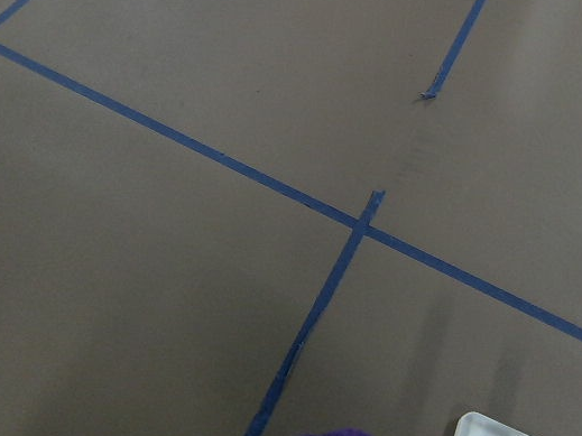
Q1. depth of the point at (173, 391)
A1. Looks like 0.363 m.

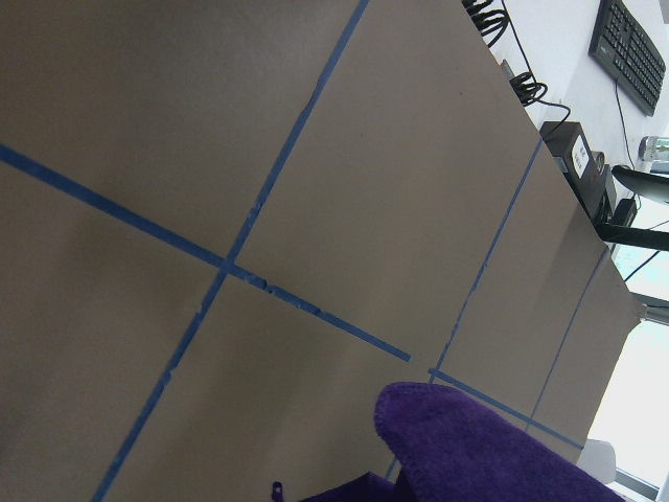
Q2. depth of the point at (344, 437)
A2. Looks like 0.595 m.

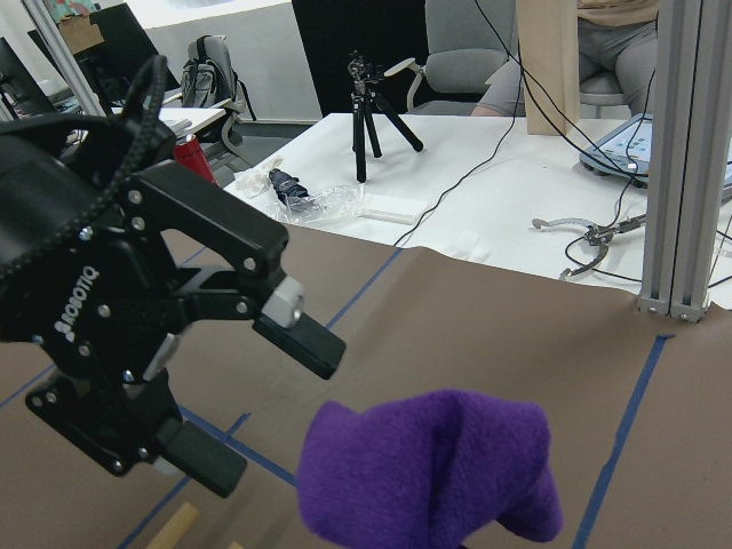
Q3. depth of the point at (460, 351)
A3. Looks like 0.659 m.

